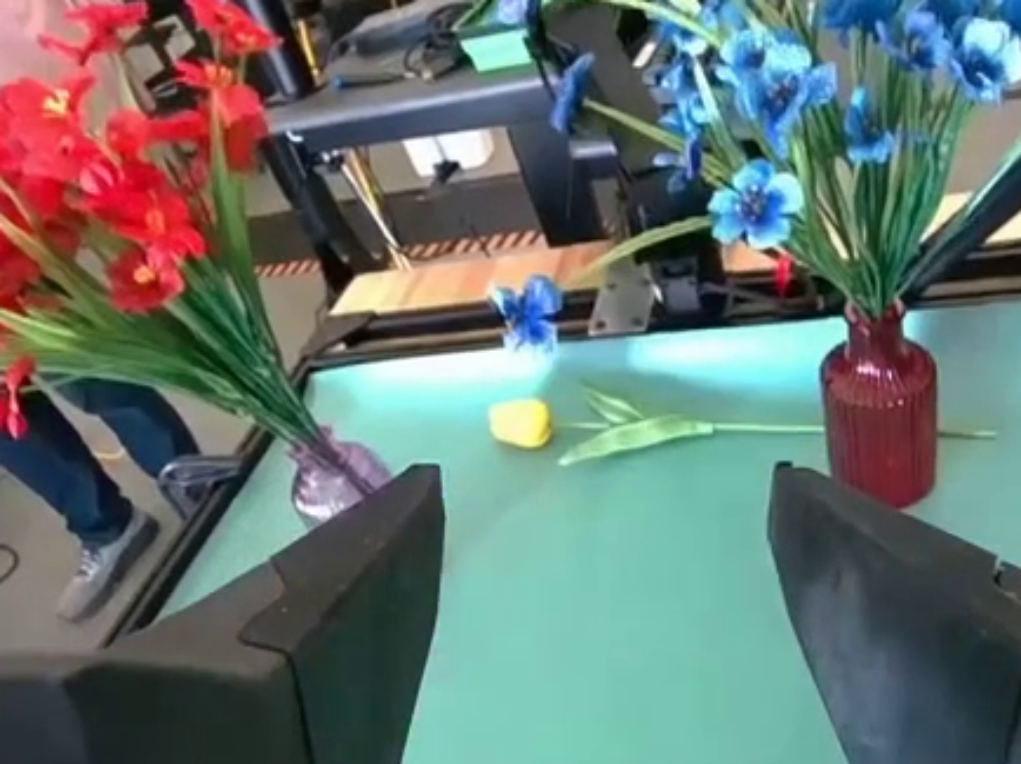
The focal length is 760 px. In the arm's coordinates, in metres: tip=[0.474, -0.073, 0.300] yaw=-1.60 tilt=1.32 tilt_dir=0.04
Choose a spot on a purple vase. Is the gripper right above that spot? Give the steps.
Purple vase: pixel (337, 483)
Spot straight below the gripper: below the image
Error right in the image ≈ -0.187 m
Error up in the image ≈ 0.251 m
Image right, in the arm's axes = (cos(yaw), sin(yaw)) = (cos(-1.60), sin(-1.60)) = (-0.029, -1.000)
Image up, in the arm's axes = (-sin(yaw), cos(yaw)) = (1.000, -0.029)
Move = error right × image right + error up × image up = -0.187 × (-0.029, -1.000) + 0.251 × (1.000, -0.029) = (0.256, 0.180) m
Goal = tip + move = (0.474, -0.073) + (0.256, 0.180) = (0.730, 0.107) m
Length of the move = √(0.256² + 0.180²) = 0.313 m
Lined up (within 0.02 m)? 0.313 ≥ 0.02, so no
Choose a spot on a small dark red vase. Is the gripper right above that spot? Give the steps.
Small dark red vase: pixel (876, 367)
Spot straight below the gripper: below the image
Error right in the image ≈ 0.119 m
Error up in the image ≈ 0.241 m
Image right, in the arm's axes = (cos(yaw), sin(yaw)) = (cos(-1.60), sin(-1.60)) = (-0.029, -1.000)
Image up, in the arm's axes = (-sin(yaw), cos(yaw)) = (1.000, -0.029)
Move = error right × image right + error up × image up = 0.119 × (-0.029, -1.000) + 0.241 × (1.000, -0.029) = (0.238, -0.126) m
Goal = tip + move = (0.474, -0.073) + (0.238, -0.126) = (0.712, -0.199) m
Length of the move = √(0.238² + (-0.126)²) = 0.269 m
Lined up (within 0.02 m)? 0.269 ≥ 0.02, so no
